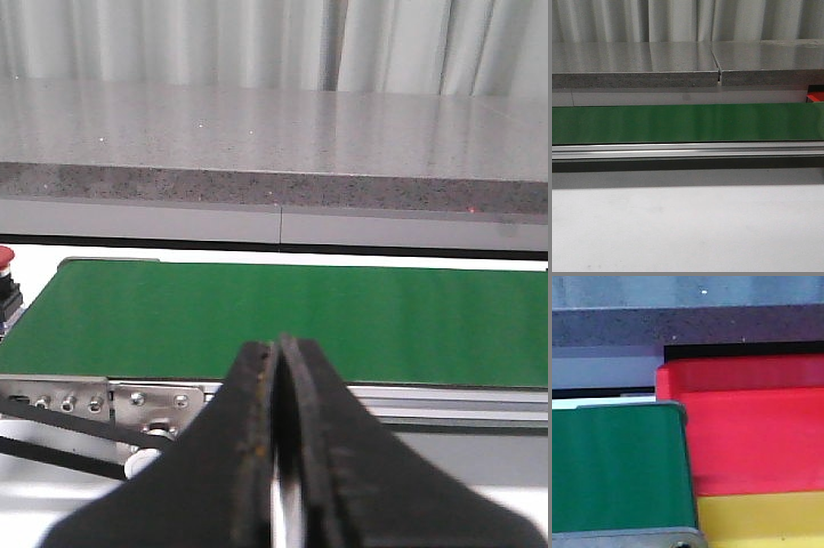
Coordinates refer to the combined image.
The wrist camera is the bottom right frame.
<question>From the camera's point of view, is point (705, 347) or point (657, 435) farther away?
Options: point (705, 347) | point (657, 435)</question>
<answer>point (705, 347)</answer>
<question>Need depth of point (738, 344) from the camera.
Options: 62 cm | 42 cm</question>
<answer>62 cm</answer>
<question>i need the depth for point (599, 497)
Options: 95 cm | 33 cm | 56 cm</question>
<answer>33 cm</answer>
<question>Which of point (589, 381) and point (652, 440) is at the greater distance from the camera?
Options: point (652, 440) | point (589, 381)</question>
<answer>point (589, 381)</answer>
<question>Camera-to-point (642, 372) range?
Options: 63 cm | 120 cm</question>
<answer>63 cm</answer>
